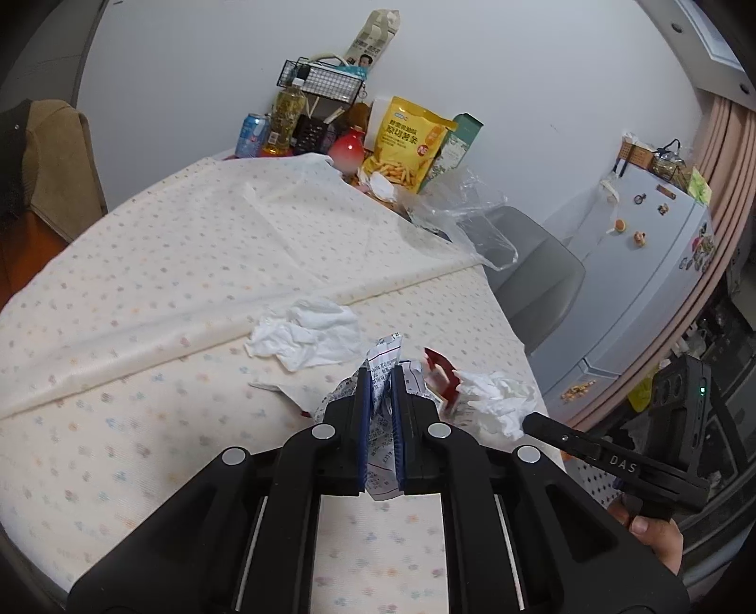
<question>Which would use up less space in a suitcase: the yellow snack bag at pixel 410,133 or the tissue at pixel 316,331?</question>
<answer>the tissue</answer>
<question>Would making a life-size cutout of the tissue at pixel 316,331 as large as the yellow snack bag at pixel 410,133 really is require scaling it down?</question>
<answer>no</answer>
